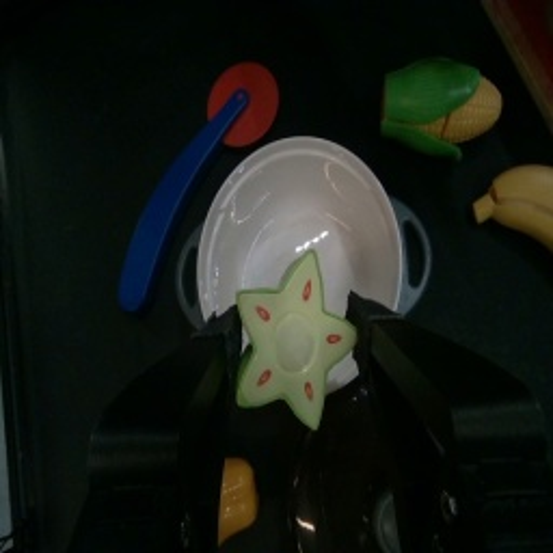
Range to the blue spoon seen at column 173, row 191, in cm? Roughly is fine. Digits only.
27
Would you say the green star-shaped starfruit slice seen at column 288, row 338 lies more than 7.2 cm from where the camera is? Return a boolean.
true
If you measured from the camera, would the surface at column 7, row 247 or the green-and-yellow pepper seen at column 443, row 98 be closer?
green-and-yellow pepper seen at column 443, row 98
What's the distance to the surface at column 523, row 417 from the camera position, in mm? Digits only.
71
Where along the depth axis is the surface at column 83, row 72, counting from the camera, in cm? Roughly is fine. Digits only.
33
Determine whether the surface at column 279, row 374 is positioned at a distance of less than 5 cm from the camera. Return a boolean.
false
